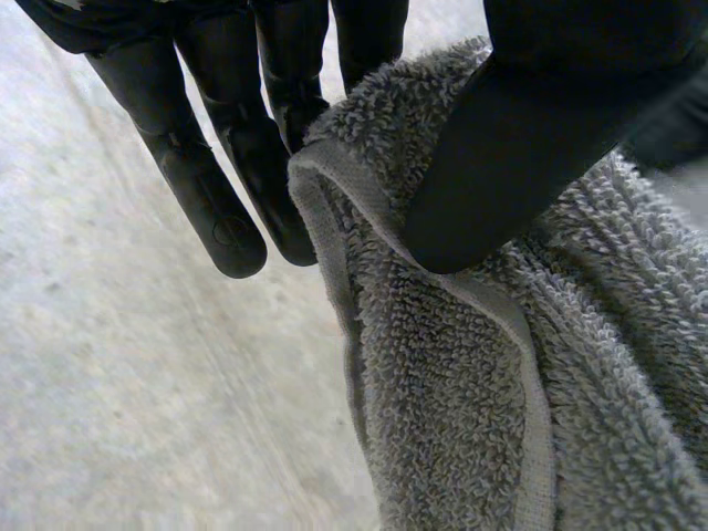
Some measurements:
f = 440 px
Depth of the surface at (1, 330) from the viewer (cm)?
48.5 cm
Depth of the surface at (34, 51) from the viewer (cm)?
57.9 cm
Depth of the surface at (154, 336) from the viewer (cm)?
55.0 cm
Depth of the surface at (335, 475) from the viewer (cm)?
60.0 cm
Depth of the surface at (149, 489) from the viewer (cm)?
50.4 cm
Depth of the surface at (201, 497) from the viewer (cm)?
52.5 cm
